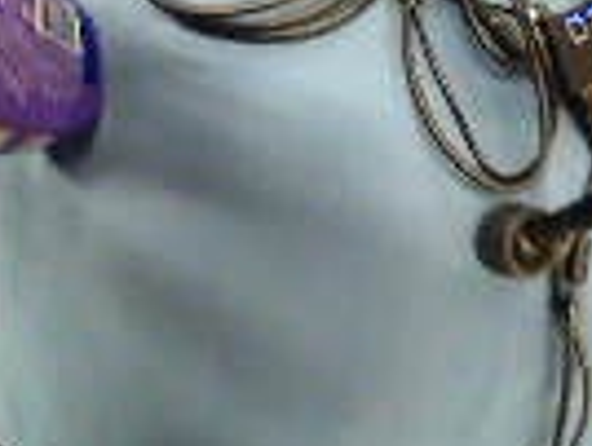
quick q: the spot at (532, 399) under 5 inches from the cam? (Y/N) N
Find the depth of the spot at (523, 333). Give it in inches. 6.1 inches
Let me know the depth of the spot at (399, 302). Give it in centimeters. 15.5 centimeters
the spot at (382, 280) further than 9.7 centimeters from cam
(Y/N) Y
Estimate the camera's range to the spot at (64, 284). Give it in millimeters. 163 millimeters
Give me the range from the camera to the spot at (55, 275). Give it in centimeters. 16.3 centimeters
